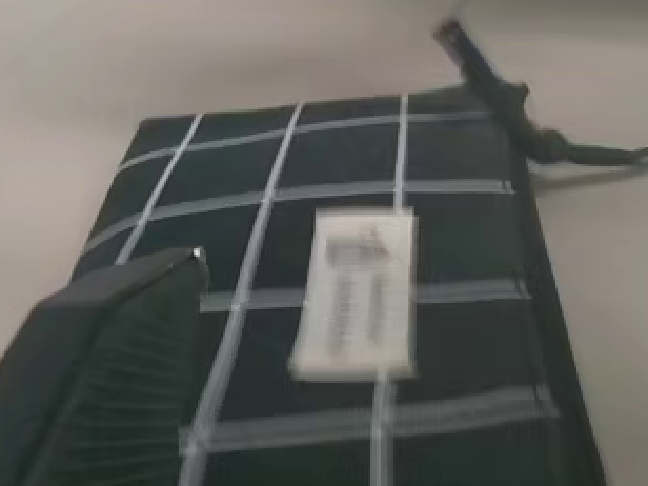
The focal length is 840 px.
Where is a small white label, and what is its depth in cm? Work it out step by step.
Position in the image: (354, 335)
Opposite edges: (305, 294), (411, 297)
Size in pixels = sqrt((411 - 305)^2 + (297 - 294)^2) = 106 px
True size: about 2.5 cm
Distance from the camera = focal length * true size / size in pixels = 840 * 2.5 / 106 = 19.8 cm
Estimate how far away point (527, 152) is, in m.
0.242
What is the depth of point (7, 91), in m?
0.353
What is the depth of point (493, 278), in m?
0.197
